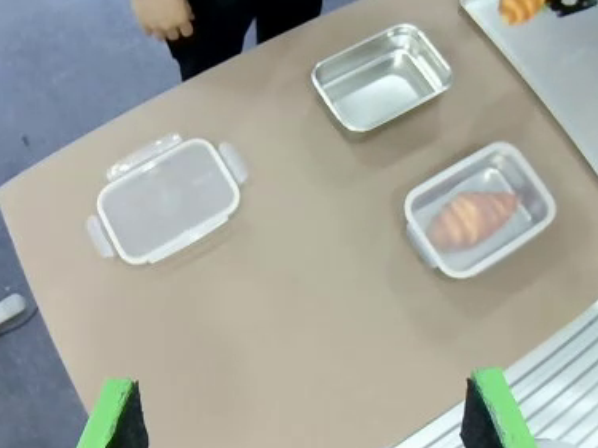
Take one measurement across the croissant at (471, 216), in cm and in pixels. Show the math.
Physical size ≈ 7.0 cm
Opposite edges: (457, 195), (486, 238)
Apparent size = √((486 − 457)² + (238 − 195)²) = 52 px
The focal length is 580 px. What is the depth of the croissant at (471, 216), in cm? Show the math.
Depth = focal length × physical size ÷ apparent size = 580 × 7.0 ÷ 52 = 78.1 cm
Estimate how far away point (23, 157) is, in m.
1.78
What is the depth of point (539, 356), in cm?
85.9
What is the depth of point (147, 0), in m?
0.77
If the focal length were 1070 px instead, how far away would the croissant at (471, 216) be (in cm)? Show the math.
Depth = focal length × physical size ÷ apparent size = 1070 × 7.0 ÷ 52 = 144.0 cm
